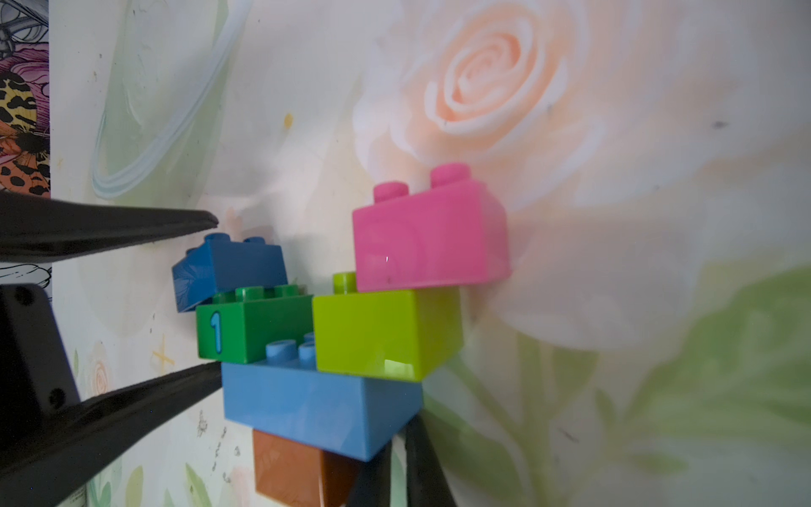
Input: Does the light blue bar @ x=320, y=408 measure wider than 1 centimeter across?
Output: Yep
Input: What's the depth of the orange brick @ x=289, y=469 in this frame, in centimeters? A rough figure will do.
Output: Its depth is about 9 centimeters.
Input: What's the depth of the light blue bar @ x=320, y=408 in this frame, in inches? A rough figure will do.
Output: It's about 3 inches away.
